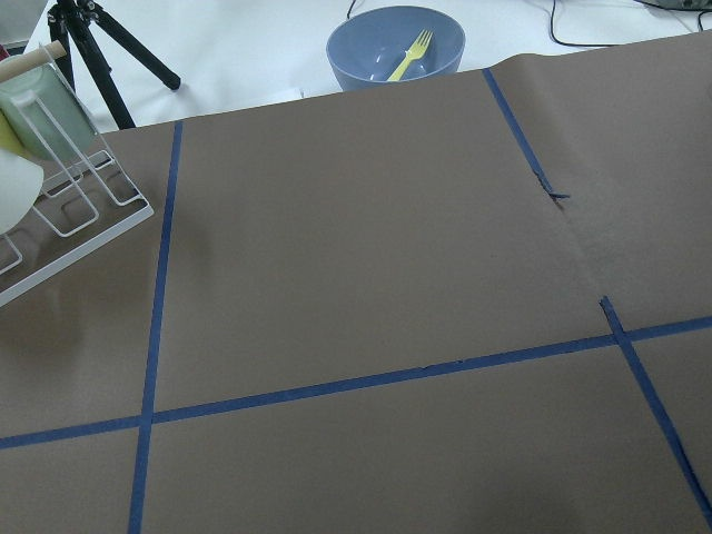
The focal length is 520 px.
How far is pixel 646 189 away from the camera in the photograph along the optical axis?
521mm

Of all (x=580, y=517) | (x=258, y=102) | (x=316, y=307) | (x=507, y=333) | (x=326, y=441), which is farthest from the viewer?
(x=258, y=102)

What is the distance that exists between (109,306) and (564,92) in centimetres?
56.1

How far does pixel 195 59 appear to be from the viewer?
937mm

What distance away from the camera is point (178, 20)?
1.027 m

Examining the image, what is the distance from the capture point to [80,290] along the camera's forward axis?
51.8 centimetres

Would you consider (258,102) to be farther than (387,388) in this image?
Yes

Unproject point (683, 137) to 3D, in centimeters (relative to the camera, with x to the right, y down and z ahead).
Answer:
(35.4, -14.4, 55.9)

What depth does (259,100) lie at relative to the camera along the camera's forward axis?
2.768 feet

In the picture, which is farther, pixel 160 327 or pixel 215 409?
pixel 160 327

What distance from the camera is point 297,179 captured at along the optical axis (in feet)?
1.902

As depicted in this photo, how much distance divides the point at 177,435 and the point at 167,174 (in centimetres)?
32.0

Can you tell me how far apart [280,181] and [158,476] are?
0.323 metres

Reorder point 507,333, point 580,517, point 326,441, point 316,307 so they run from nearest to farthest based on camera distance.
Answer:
point 580,517
point 326,441
point 507,333
point 316,307

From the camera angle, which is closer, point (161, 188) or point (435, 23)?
point (161, 188)

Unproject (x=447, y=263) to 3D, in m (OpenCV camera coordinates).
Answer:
(0.087, -0.006, 0.493)

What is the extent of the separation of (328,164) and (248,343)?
234 millimetres

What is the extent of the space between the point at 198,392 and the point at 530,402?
0.895 ft

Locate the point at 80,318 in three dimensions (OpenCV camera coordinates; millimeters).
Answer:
(-265, 47, 497)

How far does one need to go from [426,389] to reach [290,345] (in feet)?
0.409

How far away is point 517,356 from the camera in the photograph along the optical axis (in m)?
0.430

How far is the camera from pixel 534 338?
1.438 feet

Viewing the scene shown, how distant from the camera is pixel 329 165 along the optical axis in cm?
58.9
